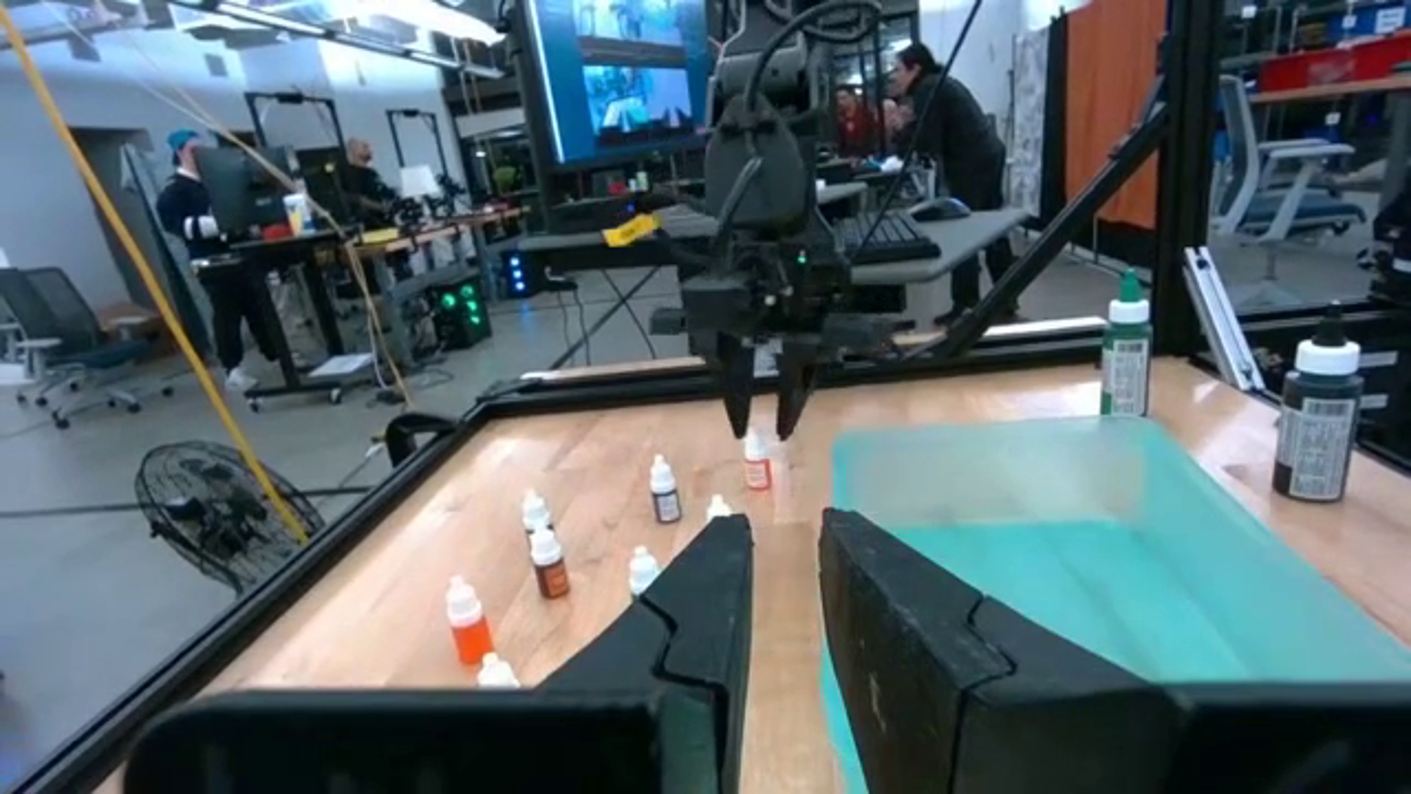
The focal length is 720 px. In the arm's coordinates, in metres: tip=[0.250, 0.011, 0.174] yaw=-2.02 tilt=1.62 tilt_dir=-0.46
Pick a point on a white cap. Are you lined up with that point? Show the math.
White cap: at (497, 662)
Going straight down, the gripper lands: below the picture
Offset right in the picture ≈ -0.148 m
Offset up in the picture ≈ 0.224 m
Picture right, in the arm's axes = (cos(yaw), sin(yaw)) = (cos(-2.02), sin(-2.02)) = (-0.434, -0.901)
Picture up, in the arm's axes = (-sin(yaw), cos(yaw)) = (0.901, -0.434)
Move = offset right · picture right + offset up · picture up = -0.148 · (-0.434, -0.901) + 0.224 · (0.901, -0.434) = (0.266, 0.036) m
New position = tip + move = (0.250, 0.011) + (0.266, 0.036) = (0.516, 0.047) m
Distance to move = √(0.266² + 0.036²) = 0.268 m
Lined up (within 0.02 m)? 0.268 ≥ 0.02, so no
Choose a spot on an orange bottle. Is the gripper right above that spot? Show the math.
Orange bottle: at (464, 603)
Going straight down, the gripper lands: below the picture
Offset right in the picture ≈ -0.163 m
Offset up in the picture ≈ 0.238 m
Picture right, in the arm's axes = (cos(yaw), sin(yaw)) = (cos(-2.02), sin(-2.02)) = (-0.434, -0.901)
Picture up, in the arm's axes = (-sin(yaw), cos(yaw)) = (0.901, -0.434)
Move = offset right · picture right + offset up · picture up = -0.163 · (-0.434, -0.901) + 0.238 · (0.901, -0.434) = (0.285, 0.044) m
New position = tip + move = (0.250, 0.011) + (0.285, 0.044) = (0.535, 0.055) m
Distance to move = √(0.285² + 0.044²) = 0.288 m
Lined up (within 0.02 m)? 0.288 ≥ 0.02, so no
